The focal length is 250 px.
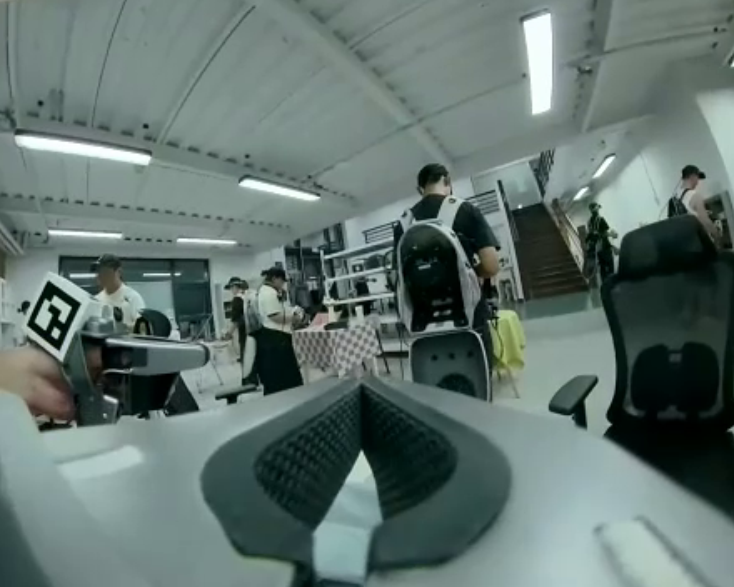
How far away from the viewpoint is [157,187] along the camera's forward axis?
2585 mm

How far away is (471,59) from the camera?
4.966ft

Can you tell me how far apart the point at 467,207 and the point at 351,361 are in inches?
83.25

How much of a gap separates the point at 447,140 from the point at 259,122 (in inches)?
93.54

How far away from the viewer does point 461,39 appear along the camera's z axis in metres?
1.304

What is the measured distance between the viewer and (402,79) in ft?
5.714

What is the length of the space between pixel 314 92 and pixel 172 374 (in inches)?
95.05

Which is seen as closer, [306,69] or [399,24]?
[399,24]

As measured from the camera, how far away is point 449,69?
164.1 cm

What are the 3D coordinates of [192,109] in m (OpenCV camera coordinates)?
(-1.560, -1.571, 1.569)

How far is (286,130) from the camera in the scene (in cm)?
222.2

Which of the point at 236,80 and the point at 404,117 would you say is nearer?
the point at 236,80

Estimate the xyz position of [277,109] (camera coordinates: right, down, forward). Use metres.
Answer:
(-0.842, -1.692, 1.871)

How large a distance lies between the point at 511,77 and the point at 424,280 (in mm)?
2439

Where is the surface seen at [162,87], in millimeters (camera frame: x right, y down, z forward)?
(-1644, -1563, 1230)

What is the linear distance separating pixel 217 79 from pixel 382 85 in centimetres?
139.3

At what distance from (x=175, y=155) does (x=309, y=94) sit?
1572 mm

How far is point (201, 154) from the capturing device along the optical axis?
221.8 centimetres

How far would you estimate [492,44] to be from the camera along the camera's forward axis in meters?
1.329

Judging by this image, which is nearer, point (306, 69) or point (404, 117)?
point (306, 69)

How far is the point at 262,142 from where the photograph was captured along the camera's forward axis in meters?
2.327

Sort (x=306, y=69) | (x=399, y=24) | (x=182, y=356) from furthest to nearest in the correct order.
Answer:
(x=306, y=69)
(x=399, y=24)
(x=182, y=356)

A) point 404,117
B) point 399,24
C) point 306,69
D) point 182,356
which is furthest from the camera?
point 404,117
